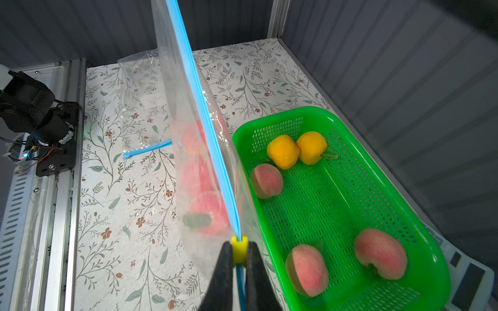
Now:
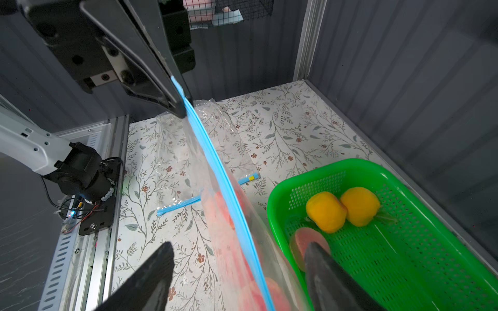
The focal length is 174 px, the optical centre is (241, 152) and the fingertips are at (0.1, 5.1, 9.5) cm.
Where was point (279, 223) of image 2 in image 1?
[242, 160]
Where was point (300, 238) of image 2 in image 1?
[258, 170]
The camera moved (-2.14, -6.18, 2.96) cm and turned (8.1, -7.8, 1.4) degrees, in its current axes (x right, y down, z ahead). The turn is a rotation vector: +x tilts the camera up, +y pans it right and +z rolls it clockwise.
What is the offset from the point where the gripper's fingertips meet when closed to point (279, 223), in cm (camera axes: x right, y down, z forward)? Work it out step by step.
Same point in image 1: (242, 160)
Lens distortion: small, but non-square pixels can throw off triangulation
Depth: about 31.3 cm
Right of the camera: about 6.8 cm
Down from the camera: about 11.9 cm
Offset = (right, down, depth) - fingertips = (6.8, 11.9, 31.3) - (0.1, 5.1, 9.5) = (6.7, 6.8, 21.8) cm
Would closing now pinch that exact spot? no
